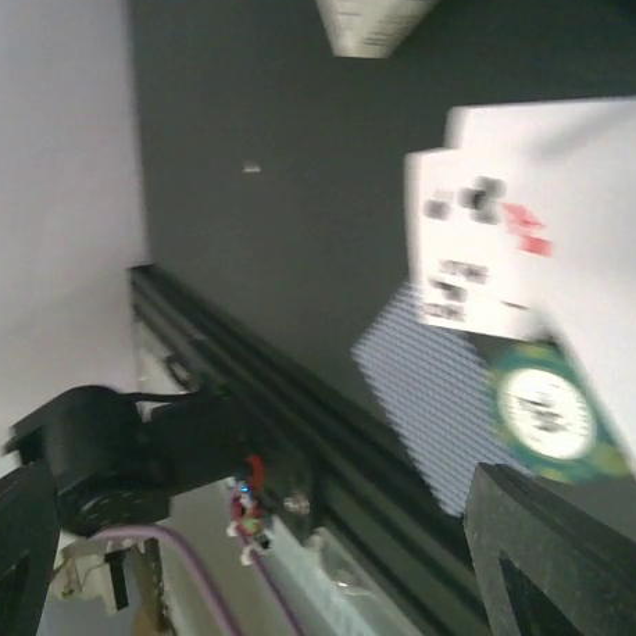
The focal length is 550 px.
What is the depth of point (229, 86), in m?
0.34
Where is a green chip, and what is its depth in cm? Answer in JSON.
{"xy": [547, 414], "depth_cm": 15.1}
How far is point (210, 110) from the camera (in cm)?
37.2
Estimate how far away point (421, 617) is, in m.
0.26
